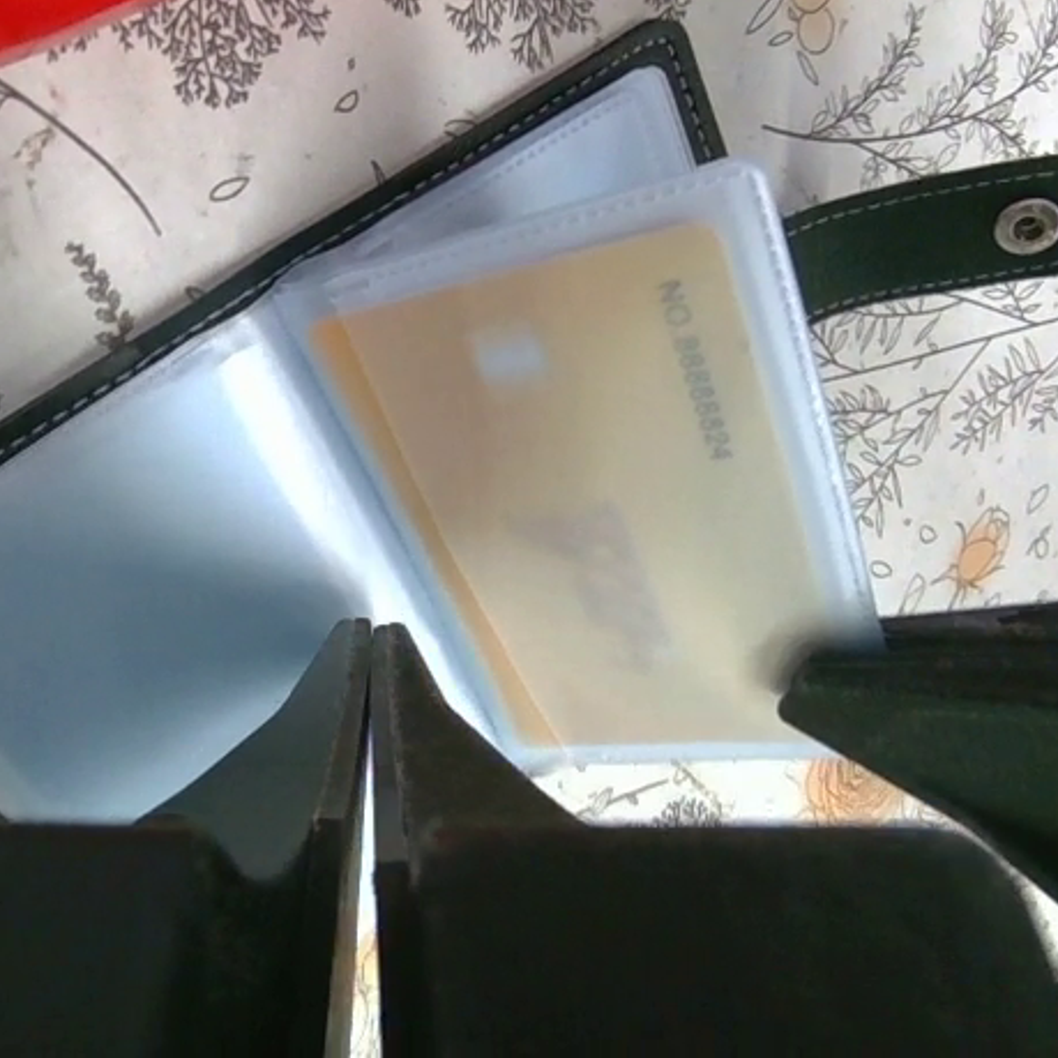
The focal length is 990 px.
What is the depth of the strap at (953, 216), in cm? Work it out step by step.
Real size ~ 2.0 cm
Edge pixels: (945, 174), (967, 287)
Size in pixels = sqrt((967 - 945)**2 + (287 - 174)**2) = 115 px
Depth = focal length * real size / size in pixels = 990 * 2.0 / 115 = 17.2 cm
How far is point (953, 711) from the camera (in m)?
0.121
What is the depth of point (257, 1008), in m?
0.046
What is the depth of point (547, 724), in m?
0.165
